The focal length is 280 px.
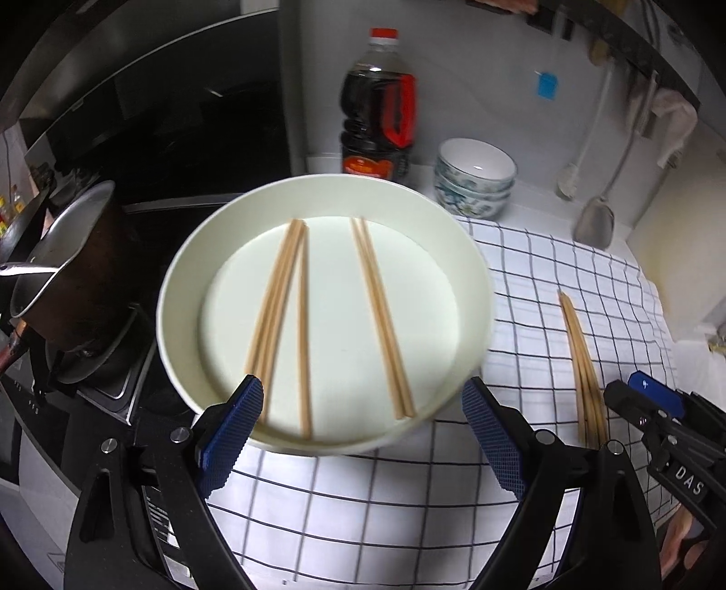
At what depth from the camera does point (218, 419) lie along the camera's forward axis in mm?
75

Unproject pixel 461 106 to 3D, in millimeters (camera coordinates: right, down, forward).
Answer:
(152, -303, 331)

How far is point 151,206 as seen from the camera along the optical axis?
41.6 centimetres

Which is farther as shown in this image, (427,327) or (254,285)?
(254,285)

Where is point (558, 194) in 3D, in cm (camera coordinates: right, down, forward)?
(37.6, -21.0, 40.9)

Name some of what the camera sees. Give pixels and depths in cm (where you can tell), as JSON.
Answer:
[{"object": "round white basin", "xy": [326, 200], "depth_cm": 32.3}, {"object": "white cloth", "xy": [567, 282], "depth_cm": 33.4}, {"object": "dark pan", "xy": [68, 259]}]

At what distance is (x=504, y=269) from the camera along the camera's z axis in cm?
33.9

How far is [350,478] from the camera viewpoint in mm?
198

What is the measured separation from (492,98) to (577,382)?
1.362 ft

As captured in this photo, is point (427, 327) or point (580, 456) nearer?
point (580, 456)

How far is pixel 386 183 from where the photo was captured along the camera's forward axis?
29.7cm

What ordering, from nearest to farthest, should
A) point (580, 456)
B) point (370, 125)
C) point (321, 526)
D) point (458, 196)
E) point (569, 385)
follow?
point (580, 456) → point (321, 526) → point (569, 385) → point (370, 125) → point (458, 196)

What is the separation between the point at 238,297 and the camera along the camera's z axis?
26.9 centimetres

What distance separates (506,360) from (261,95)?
0.44 meters

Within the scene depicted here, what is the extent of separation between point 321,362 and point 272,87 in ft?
1.11

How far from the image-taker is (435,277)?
11.53 inches

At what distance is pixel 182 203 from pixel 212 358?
0.36 m

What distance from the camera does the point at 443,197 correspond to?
36.9 cm
